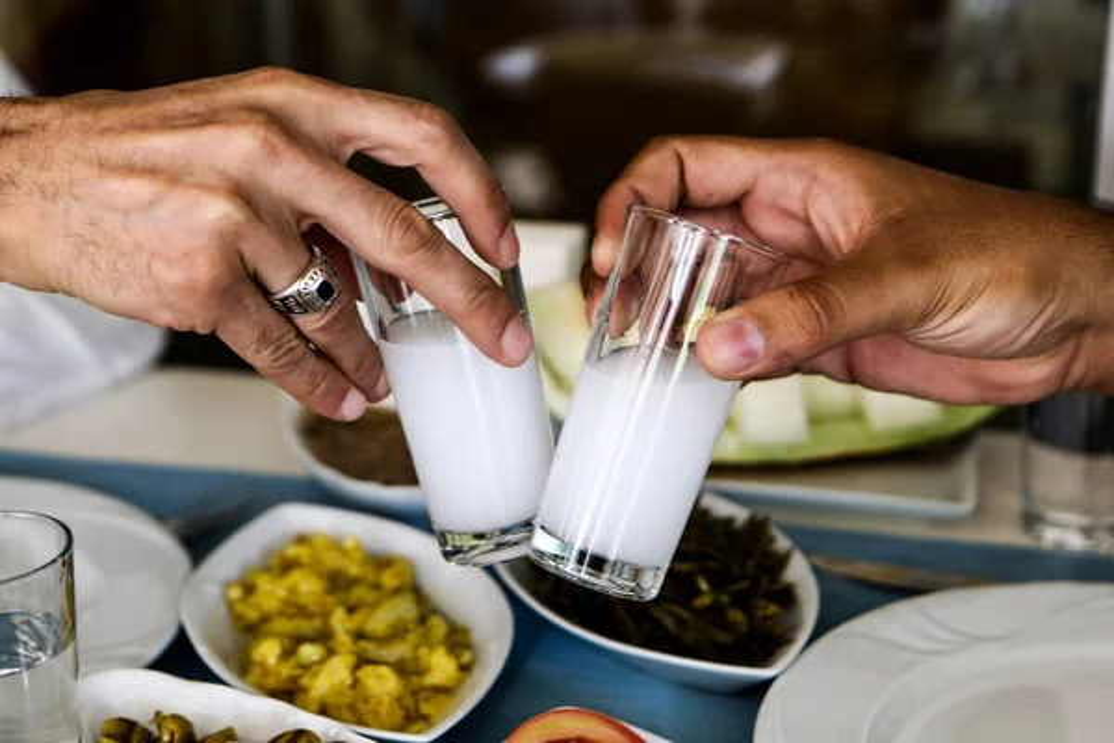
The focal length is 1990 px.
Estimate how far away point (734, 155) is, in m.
0.906
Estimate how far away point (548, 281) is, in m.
1.130
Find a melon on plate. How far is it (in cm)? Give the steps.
Pixel: (764, 402)
Opposite edges: (537, 346), (971, 428)
Span in the image = √((971 - 537)² + (428 - 346)²) = 442 px
Real span ≈ 23.1 cm
Depth = focal length · real span / span in the image = 1990 · 23.1 / 442 = 104.0 cm
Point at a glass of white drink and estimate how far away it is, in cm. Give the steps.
Pixel: (645, 407)
Opposite edges: (589, 586), (700, 225)
Span in the image = √((700 - 589)² + (586 - 225)²) = 378 px
Real span ≈ 13.7 cm
Depth = focal length · real span / span in the image = 1990 · 13.7 / 378 = 72.1 cm
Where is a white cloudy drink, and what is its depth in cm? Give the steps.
Pixel: (461, 411)
Opposite edges: (416, 203), (505, 556)
Span in the image = √((505 - 416)² + (556 - 203)²) = 364 px
Real span ≈ 13.8 cm
Depth = focal length · real span / span in the image = 1990 · 13.8 / 364 = 75.4 cm
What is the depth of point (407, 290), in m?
0.743
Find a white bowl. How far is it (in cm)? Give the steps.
Pixel: (689, 665)
Opposite edges: (500, 576), (816, 621)
Span in the image = √((816 - 500)² + (621 - 576)²) = 319 px
Real span ≈ 12.8 cm
Depth = focal length · real span / span in the image = 1990 · 12.8 / 319 = 79.8 cm
